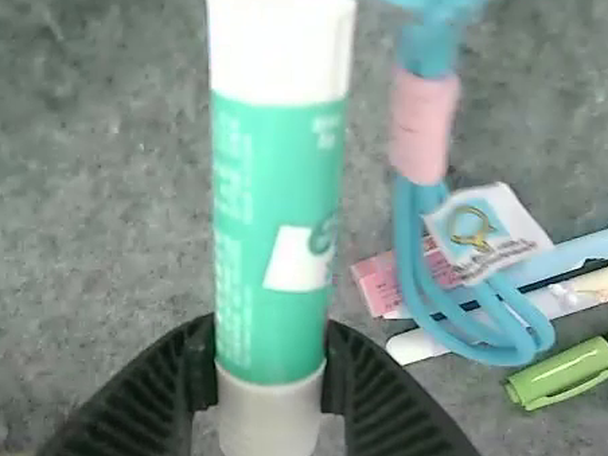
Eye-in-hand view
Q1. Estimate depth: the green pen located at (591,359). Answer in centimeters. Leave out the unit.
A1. 22.5

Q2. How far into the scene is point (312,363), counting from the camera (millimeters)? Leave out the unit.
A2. 115

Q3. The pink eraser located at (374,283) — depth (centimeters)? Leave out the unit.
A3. 21.7

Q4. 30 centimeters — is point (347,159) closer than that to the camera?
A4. yes

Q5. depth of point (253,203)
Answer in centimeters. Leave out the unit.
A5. 9.4

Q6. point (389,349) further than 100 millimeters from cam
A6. yes

